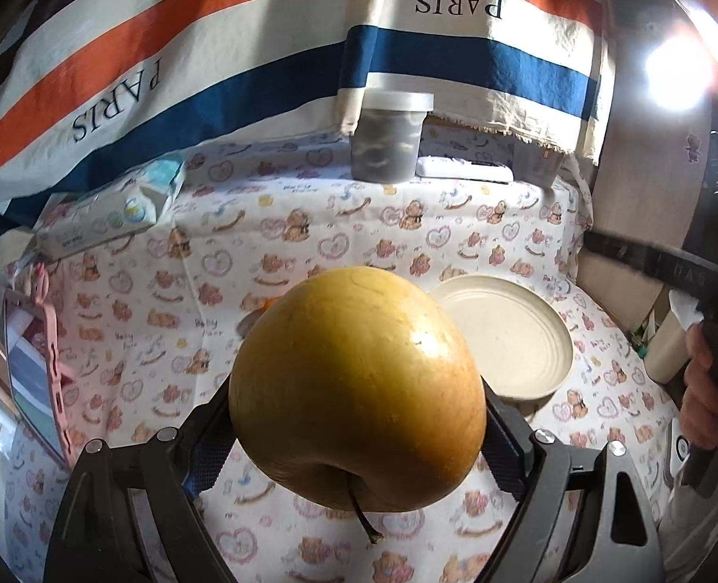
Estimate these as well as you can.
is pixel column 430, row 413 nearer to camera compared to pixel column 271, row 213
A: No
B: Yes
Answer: B
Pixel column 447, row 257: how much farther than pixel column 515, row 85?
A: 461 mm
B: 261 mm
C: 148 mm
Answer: C
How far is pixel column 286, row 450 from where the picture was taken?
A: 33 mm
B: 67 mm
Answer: B
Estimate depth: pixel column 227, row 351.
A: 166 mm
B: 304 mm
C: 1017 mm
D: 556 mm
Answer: B
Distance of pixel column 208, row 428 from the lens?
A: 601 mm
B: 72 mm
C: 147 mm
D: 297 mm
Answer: B
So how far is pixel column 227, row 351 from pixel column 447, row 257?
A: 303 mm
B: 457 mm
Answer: A
